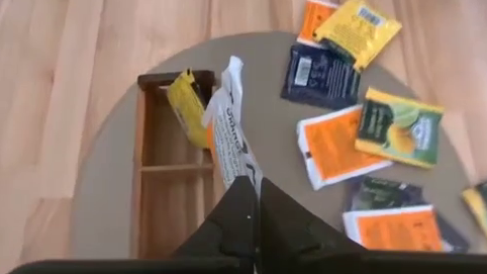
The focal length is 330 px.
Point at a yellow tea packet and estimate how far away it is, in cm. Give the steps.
Position in the image: (357, 30)
Edge pixels: (332, 14), (382, 48)
Size in pixels = sqrt((382 - 332)^2 + (48 - 14)^2) = 60 px
Physical size: about 6.5 cm
Depth = focal length * physical size / size in pixels = 330 * 6.5 / 60 = 35.8 cm
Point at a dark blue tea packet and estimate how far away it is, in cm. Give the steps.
Position in the image: (322, 78)
Edge pixels: (287, 70), (358, 85)
Size in pixels = sqrt((358 - 287)^2 + (85 - 70)^2) = 73 px
Physical size: about 7.3 cm
Depth = focal length * physical size / size in pixels = 330 * 7.3 / 73 = 33.0 cm
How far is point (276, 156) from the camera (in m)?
0.324
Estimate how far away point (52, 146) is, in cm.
35.3
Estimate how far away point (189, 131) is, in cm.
30.2
